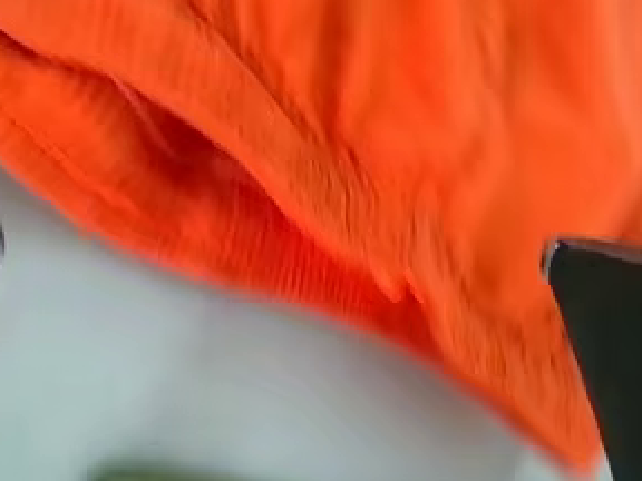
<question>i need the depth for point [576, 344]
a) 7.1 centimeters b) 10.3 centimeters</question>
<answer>b</answer>
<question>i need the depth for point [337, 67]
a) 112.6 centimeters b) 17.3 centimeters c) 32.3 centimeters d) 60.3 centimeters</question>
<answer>b</answer>
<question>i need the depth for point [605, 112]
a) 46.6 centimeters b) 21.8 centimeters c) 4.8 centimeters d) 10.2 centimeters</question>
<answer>b</answer>
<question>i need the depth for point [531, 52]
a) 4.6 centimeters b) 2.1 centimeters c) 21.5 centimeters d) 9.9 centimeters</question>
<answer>c</answer>
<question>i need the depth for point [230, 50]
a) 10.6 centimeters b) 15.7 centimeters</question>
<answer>b</answer>
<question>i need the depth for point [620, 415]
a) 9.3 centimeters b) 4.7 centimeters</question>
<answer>a</answer>
